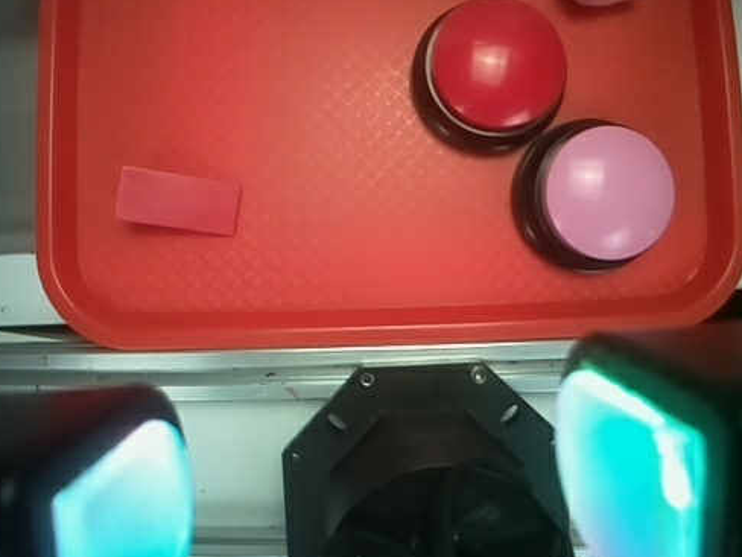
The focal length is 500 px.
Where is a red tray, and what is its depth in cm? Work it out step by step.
Position in the image: (373, 312)
Endpoints: (38, 105), (741, 105)
Size in pixels = 741 - 38 = 703 px
True size: about 41.1 cm
Distance = focal length * true size / size in pixels = 500 * 41.1 / 703 = 29.2 cm
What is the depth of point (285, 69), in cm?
29.4
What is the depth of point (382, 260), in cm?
29.1
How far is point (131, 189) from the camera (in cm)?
27.4
